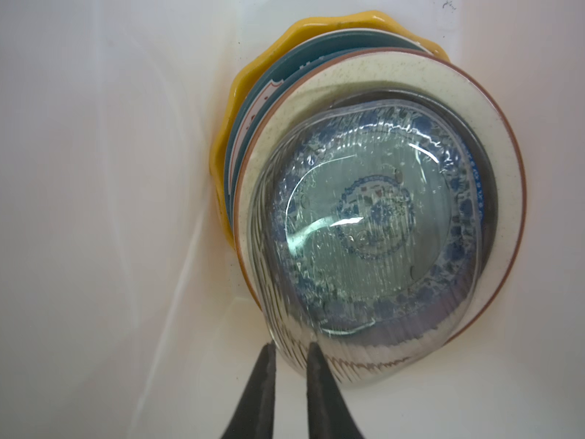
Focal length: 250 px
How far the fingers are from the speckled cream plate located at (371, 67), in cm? 13.8 centimetres
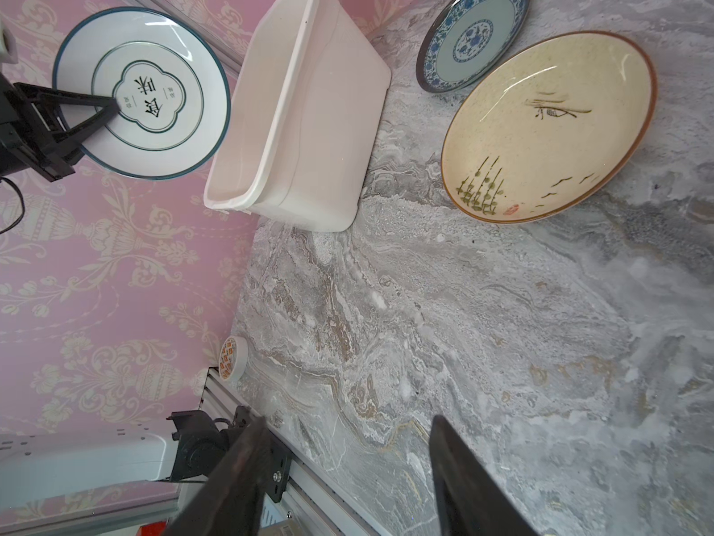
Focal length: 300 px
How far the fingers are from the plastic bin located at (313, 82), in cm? 40.9 centimetres
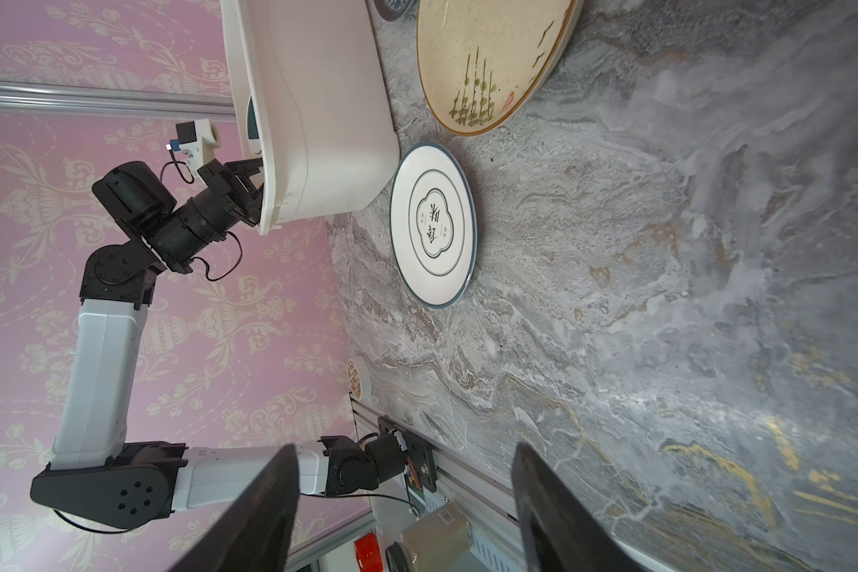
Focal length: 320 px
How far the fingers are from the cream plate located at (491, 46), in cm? 30.7 centimetres
